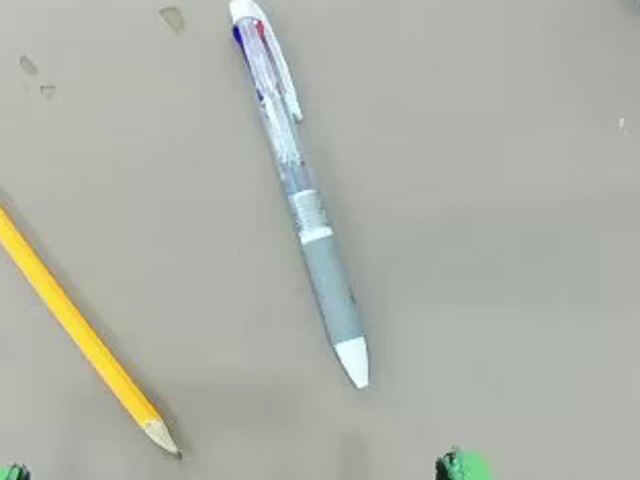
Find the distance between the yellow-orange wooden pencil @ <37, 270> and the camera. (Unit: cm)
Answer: 24.8
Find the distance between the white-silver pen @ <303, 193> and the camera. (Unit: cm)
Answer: 25.1
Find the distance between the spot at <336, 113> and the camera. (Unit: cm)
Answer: 26.0
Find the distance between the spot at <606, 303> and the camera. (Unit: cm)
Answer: 24.9
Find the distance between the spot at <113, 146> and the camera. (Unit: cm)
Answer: 25.8
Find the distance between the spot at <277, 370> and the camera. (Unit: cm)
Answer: 24.5
